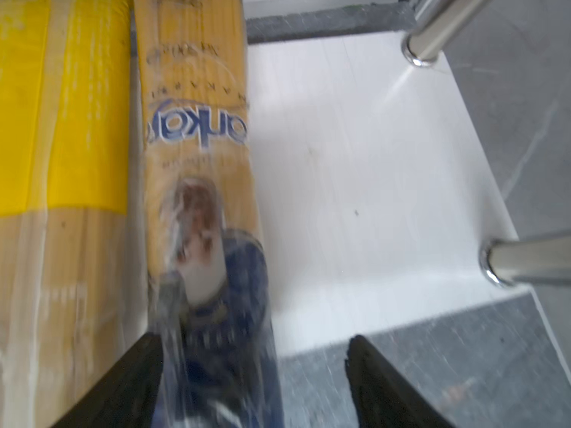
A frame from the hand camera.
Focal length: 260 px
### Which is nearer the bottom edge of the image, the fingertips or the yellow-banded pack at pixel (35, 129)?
The fingertips.

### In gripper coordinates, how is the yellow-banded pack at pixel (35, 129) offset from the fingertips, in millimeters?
Left 107 mm, up 60 mm, forward 67 mm.

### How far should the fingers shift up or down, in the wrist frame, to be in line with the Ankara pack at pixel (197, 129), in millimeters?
Up 57 mm.

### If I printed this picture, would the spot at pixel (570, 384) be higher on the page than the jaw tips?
No.

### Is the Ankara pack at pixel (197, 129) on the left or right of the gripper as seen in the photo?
Left.

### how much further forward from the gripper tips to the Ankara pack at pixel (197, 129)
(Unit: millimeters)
76 mm.

